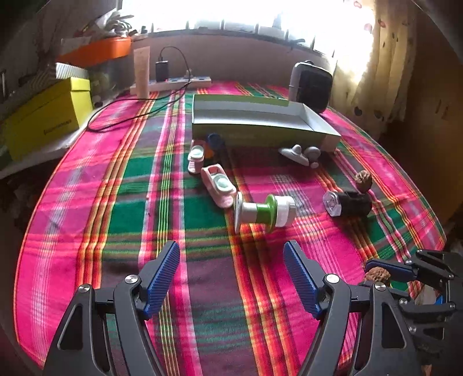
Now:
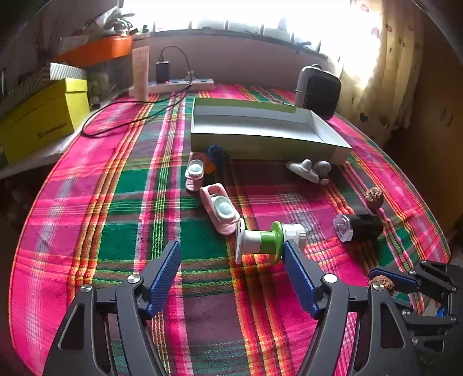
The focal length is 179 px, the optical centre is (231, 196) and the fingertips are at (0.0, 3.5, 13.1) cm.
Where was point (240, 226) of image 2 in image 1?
[238, 198]
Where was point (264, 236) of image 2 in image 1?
[259, 207]
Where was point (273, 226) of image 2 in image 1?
[267, 199]
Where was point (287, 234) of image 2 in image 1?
[279, 206]
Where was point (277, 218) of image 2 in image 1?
[270, 193]
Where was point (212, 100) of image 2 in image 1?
[210, 96]
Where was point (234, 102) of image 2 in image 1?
[231, 97]
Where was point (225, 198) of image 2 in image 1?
[223, 175]
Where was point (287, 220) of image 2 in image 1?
[280, 195]
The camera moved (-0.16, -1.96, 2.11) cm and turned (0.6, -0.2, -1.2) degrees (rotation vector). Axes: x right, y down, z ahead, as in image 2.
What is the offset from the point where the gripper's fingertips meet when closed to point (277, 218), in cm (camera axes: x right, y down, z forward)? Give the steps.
In image 1: (270, 193)
Lens distortion: small
Without the rotation = (270, 193) rotated by (-0.6, 0.2, 1.2) degrees = (271, 196)
Parallax in y = 196 − 218 = -22 px
Pixels from centre = 196 − 196 = 0 px
Depth = (focal length × move down − pixels from centre × move ahead) / parallax = (179 × (-1.96) − 0 × 2.11) / (-22) = (-350.84 − 0) / (-22) = -350.84 / (-22) = 15.9 cm
Right of the camera = (x − centre x) × depth / focal length = (277 − 231) × 15.9 / 179 = 4.1 cm
Down from the camera = (y − centre y) × depth / focal length = (218 − 196) × 15.9 / 179 = 2.0 cm
From the fingertips = (right, down, depth) − fingertips = (4.1, 2.0, 15.9) − (0.0, 3.5, 13.1) = (4.1, -1.5, 2.8) cm
Between the fingers? no
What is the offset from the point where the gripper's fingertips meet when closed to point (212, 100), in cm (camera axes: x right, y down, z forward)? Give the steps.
In image 1: (210, 96)
Lens distortion: too large to triangulate
Estimated depth ≈ 28.8 cm
Right of the camera ≈ -3.4 cm
Down from the camera ≈ -17.3 cm
From the fingertips = (right, down, depth) − fingertips = (-3.4, -17.3, 28.8) − (0.0, 3.5, 13.1) = (-3.4, -20.8, 15.7) cm
Between the fingers? no
